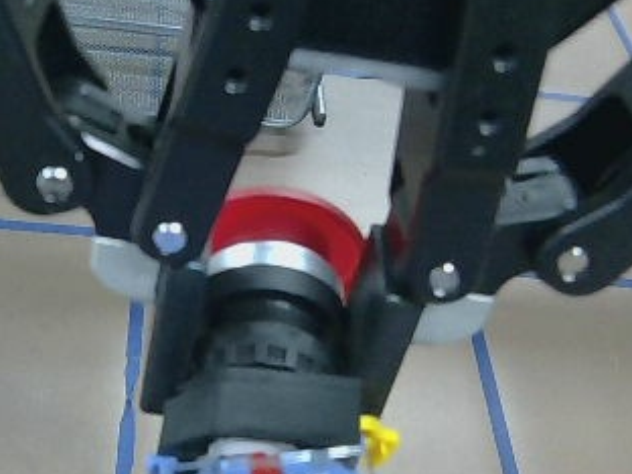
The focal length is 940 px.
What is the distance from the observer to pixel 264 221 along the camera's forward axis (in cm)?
19.8

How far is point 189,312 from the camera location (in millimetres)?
161

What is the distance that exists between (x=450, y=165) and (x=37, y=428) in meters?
0.463

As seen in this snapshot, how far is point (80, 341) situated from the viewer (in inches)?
23.56

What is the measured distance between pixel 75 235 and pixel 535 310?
0.339 metres

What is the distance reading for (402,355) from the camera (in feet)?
0.553

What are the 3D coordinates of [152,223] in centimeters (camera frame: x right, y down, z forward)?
(-2.6, -0.2, 14.7)

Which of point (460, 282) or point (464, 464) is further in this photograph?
point (464, 464)

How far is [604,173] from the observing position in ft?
0.527

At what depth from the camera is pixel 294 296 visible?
180 millimetres

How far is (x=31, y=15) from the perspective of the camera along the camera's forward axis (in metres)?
0.135

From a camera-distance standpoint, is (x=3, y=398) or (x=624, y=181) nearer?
(x=624, y=181)

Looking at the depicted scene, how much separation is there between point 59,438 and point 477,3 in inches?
18.76

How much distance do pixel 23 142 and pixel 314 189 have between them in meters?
0.617

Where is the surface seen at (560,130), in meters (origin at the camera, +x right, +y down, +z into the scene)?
(0.041, -0.018, 0.168)

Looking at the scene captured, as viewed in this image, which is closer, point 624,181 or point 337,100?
point 624,181

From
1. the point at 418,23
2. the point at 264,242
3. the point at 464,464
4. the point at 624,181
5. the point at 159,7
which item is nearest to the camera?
the point at 418,23

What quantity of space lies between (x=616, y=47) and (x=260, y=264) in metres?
0.916

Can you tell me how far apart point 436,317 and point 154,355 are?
5.0cm

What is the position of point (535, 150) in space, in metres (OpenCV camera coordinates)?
(0.038, -0.015, 0.169)

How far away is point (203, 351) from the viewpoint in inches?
6.73

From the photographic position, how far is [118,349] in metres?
0.600

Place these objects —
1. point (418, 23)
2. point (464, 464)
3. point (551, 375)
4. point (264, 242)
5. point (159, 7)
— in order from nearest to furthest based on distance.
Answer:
1. point (418, 23)
2. point (264, 242)
3. point (464, 464)
4. point (551, 375)
5. point (159, 7)
